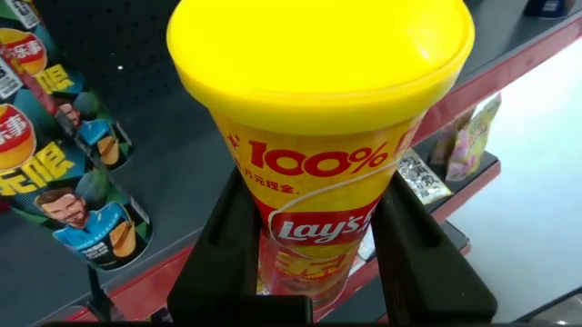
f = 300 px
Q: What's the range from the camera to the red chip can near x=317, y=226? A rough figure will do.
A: 8 cm
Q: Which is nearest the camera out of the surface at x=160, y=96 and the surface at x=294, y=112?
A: the surface at x=294, y=112
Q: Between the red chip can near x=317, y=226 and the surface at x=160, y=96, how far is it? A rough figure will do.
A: 48 cm
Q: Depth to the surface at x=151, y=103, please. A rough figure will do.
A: 48 cm
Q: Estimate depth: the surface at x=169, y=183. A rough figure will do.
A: 35 cm
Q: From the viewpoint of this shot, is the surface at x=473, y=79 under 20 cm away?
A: no
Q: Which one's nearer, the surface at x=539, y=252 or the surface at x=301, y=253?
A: the surface at x=301, y=253
